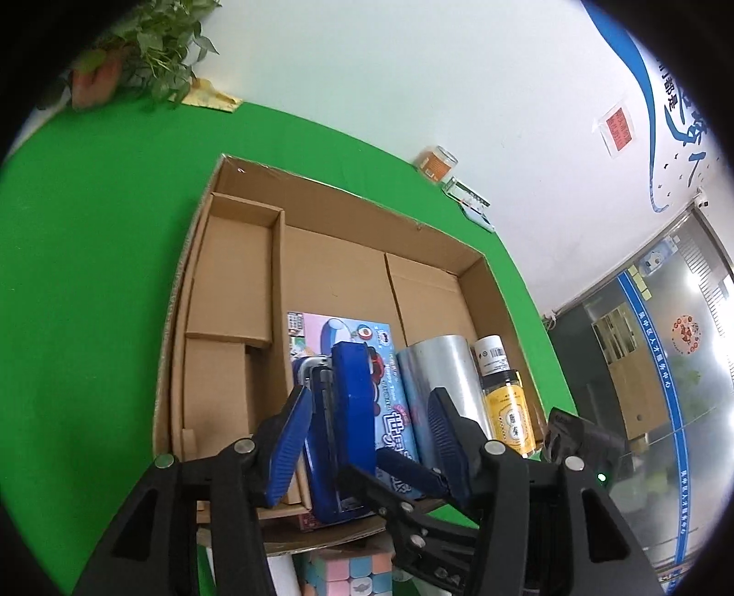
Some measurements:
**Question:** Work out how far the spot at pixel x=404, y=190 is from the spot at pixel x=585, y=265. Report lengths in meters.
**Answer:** 1.716

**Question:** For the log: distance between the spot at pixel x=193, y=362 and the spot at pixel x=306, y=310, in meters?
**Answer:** 0.144

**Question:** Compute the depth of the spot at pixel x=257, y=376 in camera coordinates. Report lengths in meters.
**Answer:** 0.214

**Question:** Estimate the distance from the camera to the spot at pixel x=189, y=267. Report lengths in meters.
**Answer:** 0.184

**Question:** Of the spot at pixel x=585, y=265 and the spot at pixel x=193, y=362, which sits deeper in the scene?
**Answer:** spot at pixel x=585, y=265

